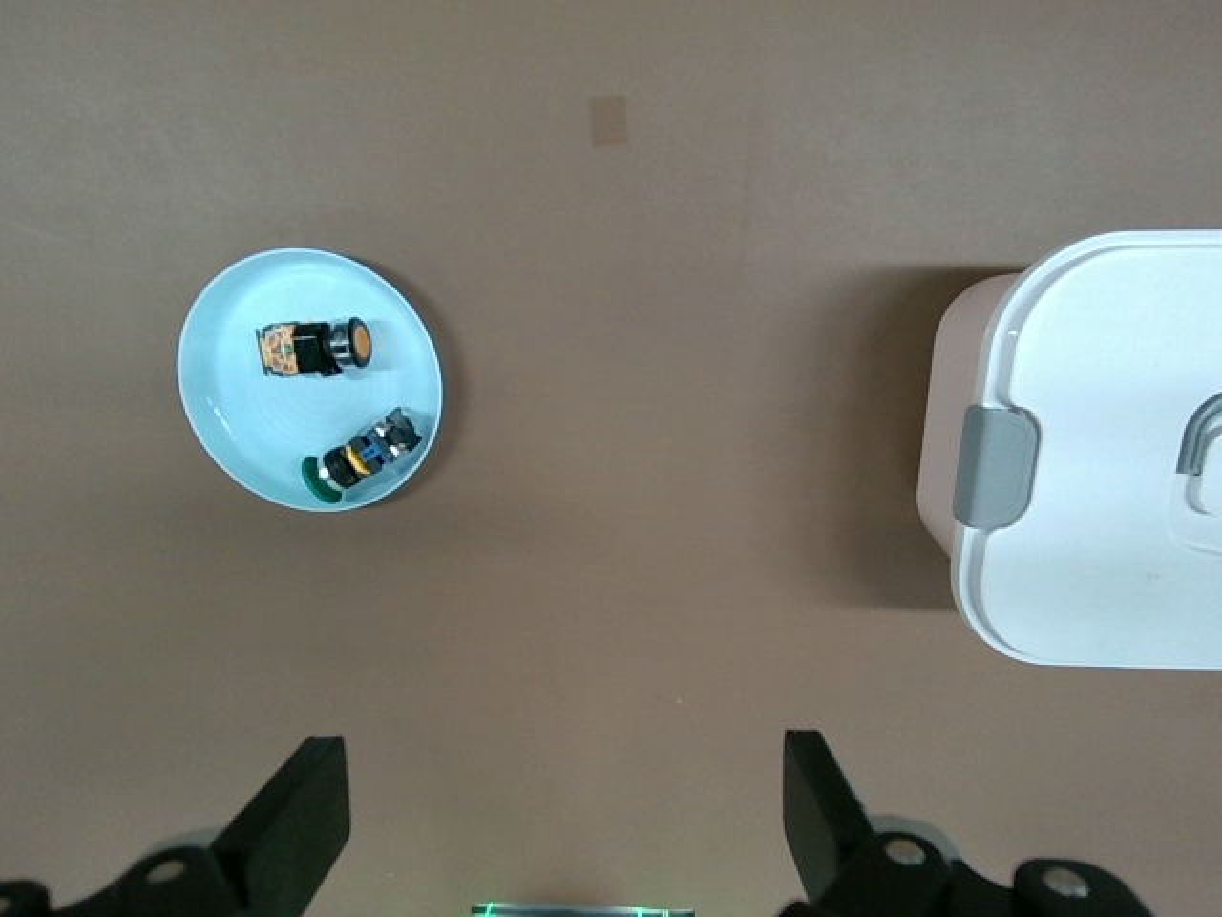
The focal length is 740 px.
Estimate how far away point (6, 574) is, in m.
0.579
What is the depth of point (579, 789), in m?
0.624
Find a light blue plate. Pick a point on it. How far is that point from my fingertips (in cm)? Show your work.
Where the fingertips would meet: pixel (570, 746), depth ≈ 16.4 cm
Light blue plate: pixel (256, 421), depth ≈ 54.0 cm
Forward = object depth − fingertip depth = 54.0 − 16.4 = 37.6 cm
Right of the fingertips ≈ -25.4 cm
Down from the fingertips ≈ -9.6 cm
Distance = √(forward² + right² + down²) = √(37.6² + (-25.4)² + (-9.6)²) = 46.4 cm
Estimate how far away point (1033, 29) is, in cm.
46.6
